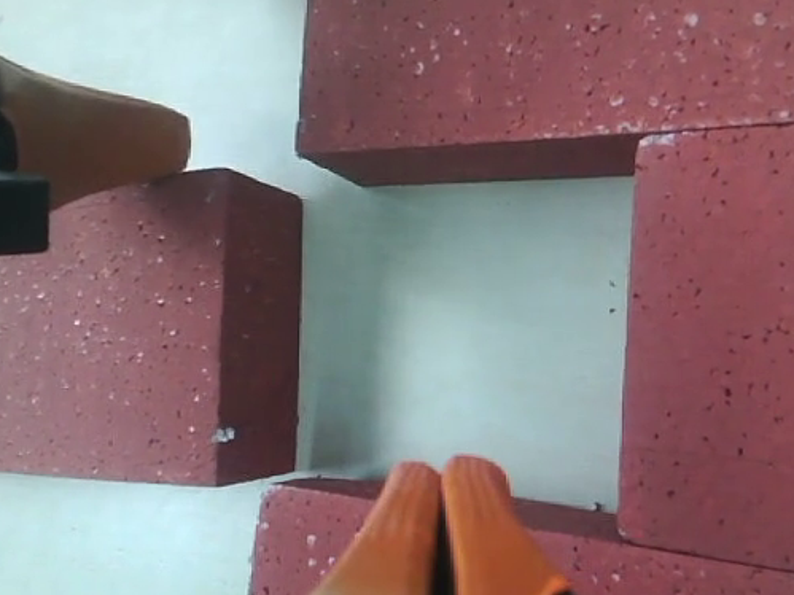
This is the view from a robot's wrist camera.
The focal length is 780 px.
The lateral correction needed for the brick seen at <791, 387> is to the right.
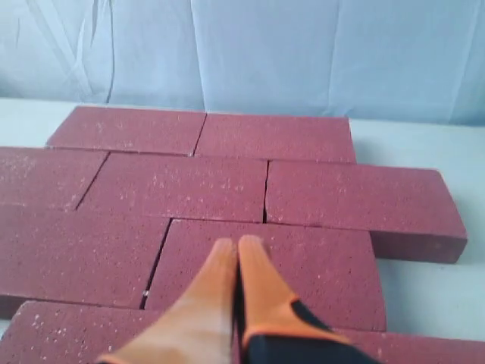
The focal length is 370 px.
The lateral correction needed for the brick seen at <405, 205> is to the right.
